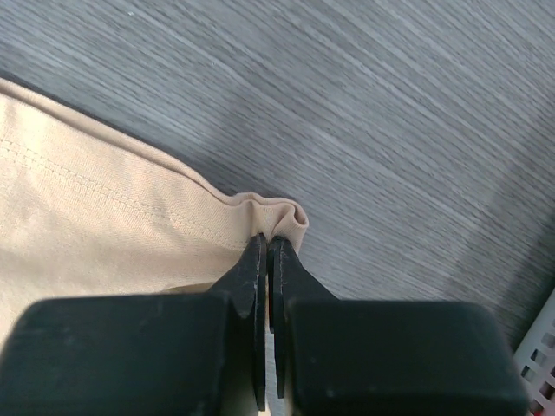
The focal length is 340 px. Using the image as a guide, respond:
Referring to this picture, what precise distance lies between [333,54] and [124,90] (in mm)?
86

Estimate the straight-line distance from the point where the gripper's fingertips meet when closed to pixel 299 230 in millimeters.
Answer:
15

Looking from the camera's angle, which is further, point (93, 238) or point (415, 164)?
point (415, 164)

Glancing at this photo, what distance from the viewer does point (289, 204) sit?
0.492 feet

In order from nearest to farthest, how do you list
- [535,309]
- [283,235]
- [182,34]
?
[182,34]
[283,235]
[535,309]

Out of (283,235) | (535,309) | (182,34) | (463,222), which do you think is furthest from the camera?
(535,309)

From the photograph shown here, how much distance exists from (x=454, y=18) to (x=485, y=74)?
0.030 meters

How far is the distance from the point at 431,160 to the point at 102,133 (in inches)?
5.73

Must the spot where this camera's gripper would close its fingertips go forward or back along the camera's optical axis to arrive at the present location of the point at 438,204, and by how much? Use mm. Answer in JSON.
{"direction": "forward", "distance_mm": 20}

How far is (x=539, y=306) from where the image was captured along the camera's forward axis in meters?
0.199

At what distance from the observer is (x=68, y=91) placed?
0.126 m

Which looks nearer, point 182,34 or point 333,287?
point 182,34

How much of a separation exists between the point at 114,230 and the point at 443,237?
0.156 m

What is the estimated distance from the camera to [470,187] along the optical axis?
172 millimetres

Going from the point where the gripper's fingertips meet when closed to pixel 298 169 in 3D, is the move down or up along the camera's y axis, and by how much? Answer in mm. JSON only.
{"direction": "up", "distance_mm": 35}

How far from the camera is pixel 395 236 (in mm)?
168

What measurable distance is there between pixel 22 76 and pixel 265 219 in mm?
106

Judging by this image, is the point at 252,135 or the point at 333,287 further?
the point at 333,287

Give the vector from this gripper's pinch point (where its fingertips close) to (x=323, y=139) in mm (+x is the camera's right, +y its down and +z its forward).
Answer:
(23, -48, 1)

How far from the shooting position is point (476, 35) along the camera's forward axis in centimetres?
15.5

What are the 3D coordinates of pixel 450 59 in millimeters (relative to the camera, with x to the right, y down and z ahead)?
(79, -68, 155)

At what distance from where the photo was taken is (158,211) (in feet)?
0.451

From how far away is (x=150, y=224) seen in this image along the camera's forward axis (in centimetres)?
13.8

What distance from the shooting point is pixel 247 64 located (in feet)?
0.451

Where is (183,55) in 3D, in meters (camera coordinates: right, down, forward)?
(-0.037, -0.059, 0.132)

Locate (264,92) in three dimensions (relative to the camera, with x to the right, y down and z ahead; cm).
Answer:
(-0.6, -4.8, 14.1)
